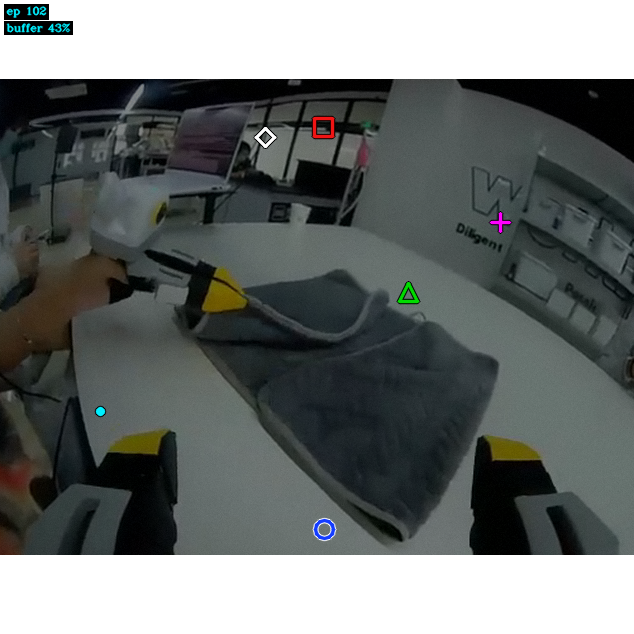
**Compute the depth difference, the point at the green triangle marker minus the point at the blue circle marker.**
47.1 centimeters

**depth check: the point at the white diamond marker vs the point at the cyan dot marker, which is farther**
The point at the white diamond marker

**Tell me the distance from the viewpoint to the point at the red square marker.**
357.0 centimeters

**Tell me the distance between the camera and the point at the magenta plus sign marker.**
204.0 centimeters

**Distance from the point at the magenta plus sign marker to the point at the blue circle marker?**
280.1 centimeters

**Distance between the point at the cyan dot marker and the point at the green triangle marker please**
62.4 centimeters

